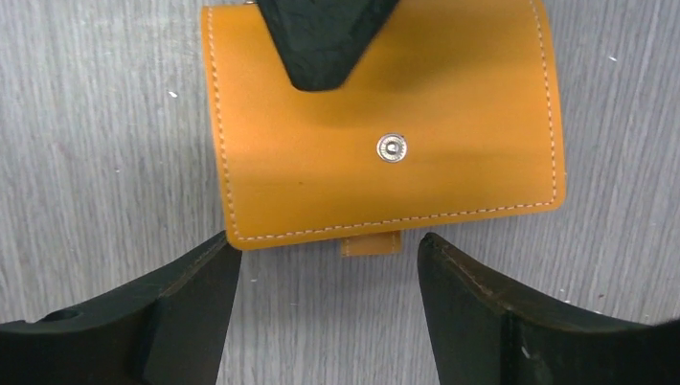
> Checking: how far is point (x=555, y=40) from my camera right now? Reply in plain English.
Point (x=555, y=40) has a depth from the camera of 6.0 in.
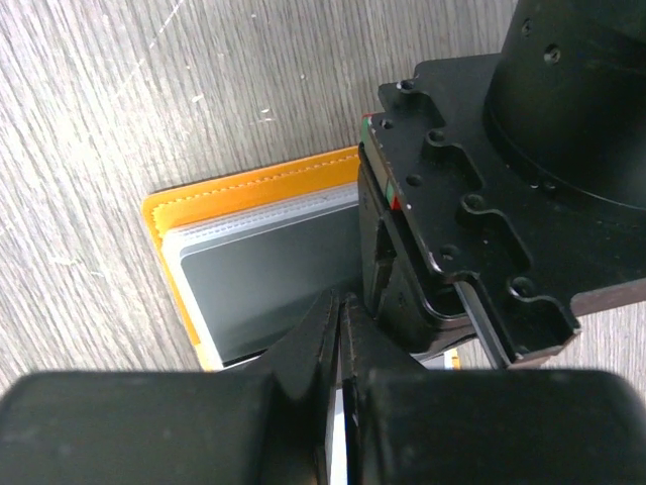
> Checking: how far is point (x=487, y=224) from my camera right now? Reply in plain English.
Point (x=487, y=224) has a depth from the camera of 3.4 in.
